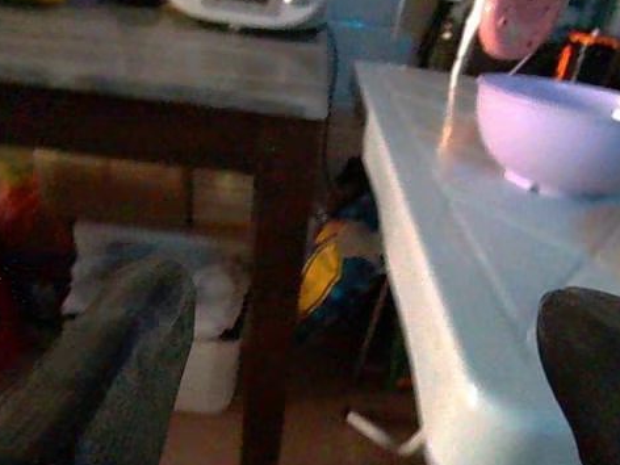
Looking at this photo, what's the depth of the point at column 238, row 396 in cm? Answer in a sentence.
I'd estimate 109.3 cm.

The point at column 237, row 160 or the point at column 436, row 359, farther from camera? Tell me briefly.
the point at column 237, row 160

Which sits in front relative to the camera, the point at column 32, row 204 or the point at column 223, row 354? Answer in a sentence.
I'd say the point at column 223, row 354.

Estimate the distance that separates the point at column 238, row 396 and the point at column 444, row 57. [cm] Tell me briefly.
76.2 cm

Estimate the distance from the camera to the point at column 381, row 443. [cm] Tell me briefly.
Around 99.5 cm.

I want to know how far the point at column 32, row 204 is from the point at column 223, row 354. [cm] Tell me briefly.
53.1 cm or so.

